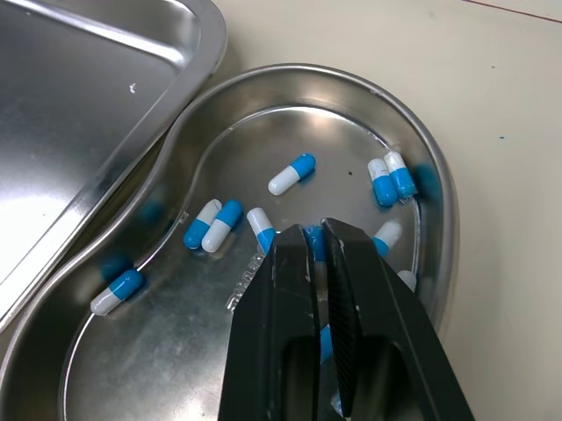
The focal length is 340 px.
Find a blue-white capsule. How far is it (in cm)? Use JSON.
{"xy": [303, 166], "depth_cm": 14.4}
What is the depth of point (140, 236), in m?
0.130
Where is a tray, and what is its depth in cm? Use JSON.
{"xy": [147, 361], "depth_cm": 11.8}
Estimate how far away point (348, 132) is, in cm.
14.8
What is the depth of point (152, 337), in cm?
12.1
